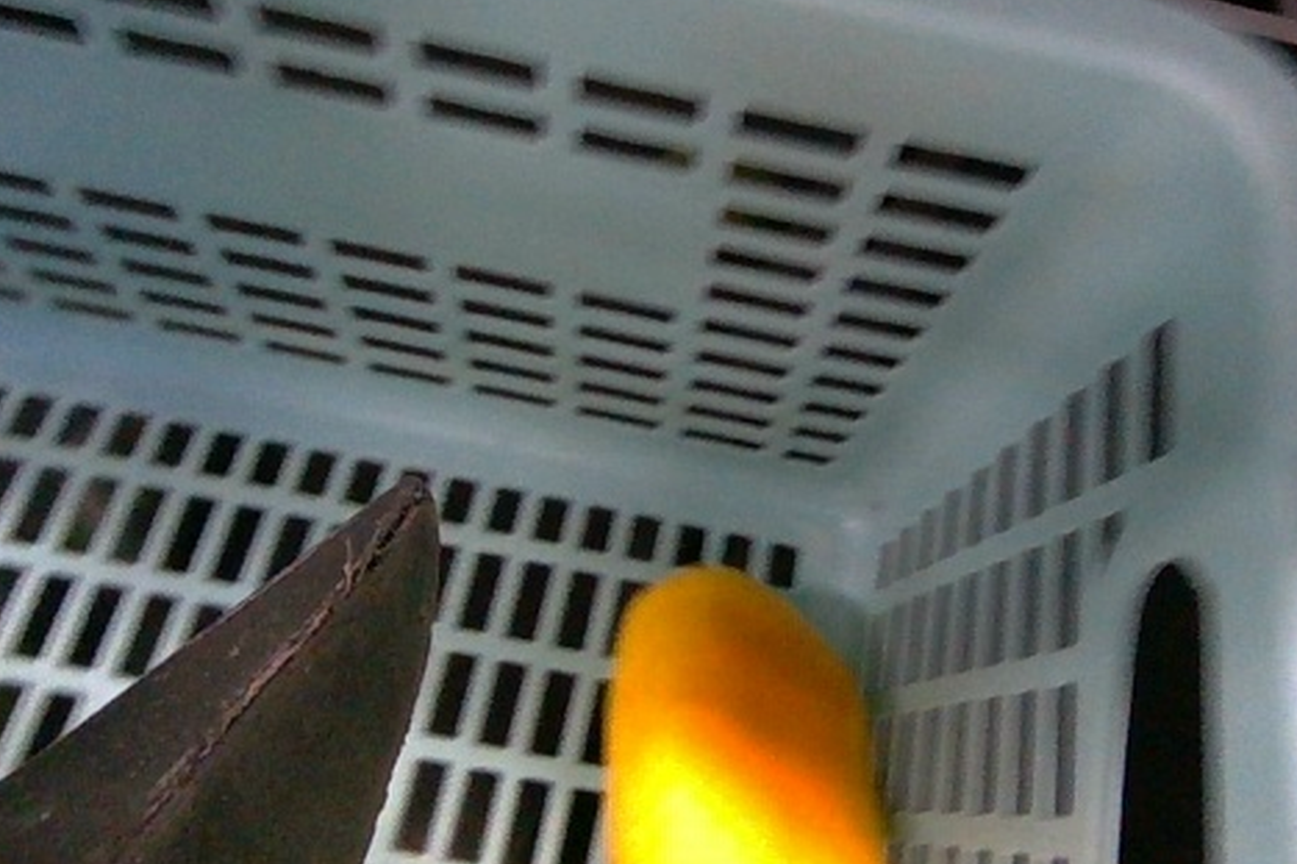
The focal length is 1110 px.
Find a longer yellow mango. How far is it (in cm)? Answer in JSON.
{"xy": [748, 829], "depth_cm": 23.8}
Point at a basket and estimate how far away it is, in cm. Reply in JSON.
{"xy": [365, 140], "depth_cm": 22.6}
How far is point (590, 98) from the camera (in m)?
0.208
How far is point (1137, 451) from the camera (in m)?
0.198
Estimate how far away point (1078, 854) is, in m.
0.196
